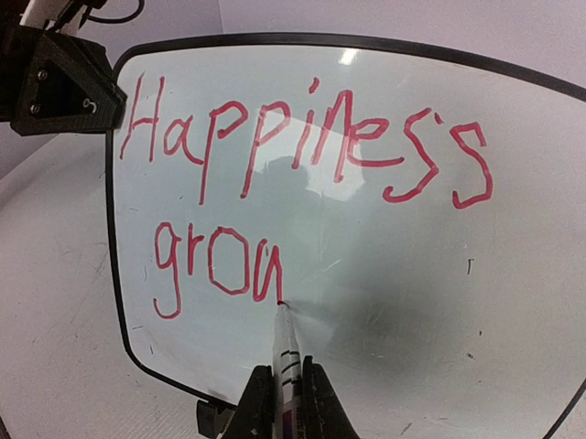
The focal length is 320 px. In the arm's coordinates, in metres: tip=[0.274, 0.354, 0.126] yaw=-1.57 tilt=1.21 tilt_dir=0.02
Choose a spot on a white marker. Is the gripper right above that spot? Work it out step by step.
White marker: pixel (287, 352)
Where the gripper would land: (299, 419)
Gap right in the picture ≈ -0.002 m
Gap up in the picture ≈ 0.009 m
Picture right, in the arm's axes = (cos(yaw), sin(yaw)) = (cos(-1.57), sin(-1.57)) = (0.001, -1.000)
Picture up, in the arm's axes = (-sin(yaw), cos(yaw)) = (1.000, 0.001)
Move = gap right * picture right + gap up * picture up = -0.002 * (0.001, -1.000) + 0.009 * (1.000, 0.001) = (0.009, 0.002) m
Goal = tip + move = (0.274, 0.354) + (0.009, 0.002) = (0.283, 0.356) m
Length of the move = sqrt(0.009^2 + 0.002^2) = 0.009 m
Lined up (within 0.02 m)? 0.009 < 0.02, so yes
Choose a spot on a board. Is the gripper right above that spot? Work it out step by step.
Board: pixel (412, 302)
Where the gripper would land: (299, 419)
Gap right in the picture ≈ 0.051 m
Gap up in the picture ≈ 0.032 m
Picture right, in the arm's axes = (cos(yaw), sin(yaw)) = (cos(-1.57), sin(-1.57)) = (0.001, -1.000)
Picture up, in the arm's axes = (-sin(yaw), cos(yaw)) = (1.000, 0.001)
Move = gap right * picture right + gap up * picture up = 0.051 * (0.001, -1.000) + 0.032 * (1.000, 0.001) = (0.032, -0.051) m
Goal = tip + move = (0.274, 0.354) + (0.032, -0.051) = (0.306, 0.303) m
Length of the move = sqrt(0.032^2 + (-0.051)^2) = 0.060 m
Lined up (within 0.02 m)? 0.060 >= 0.02, so no
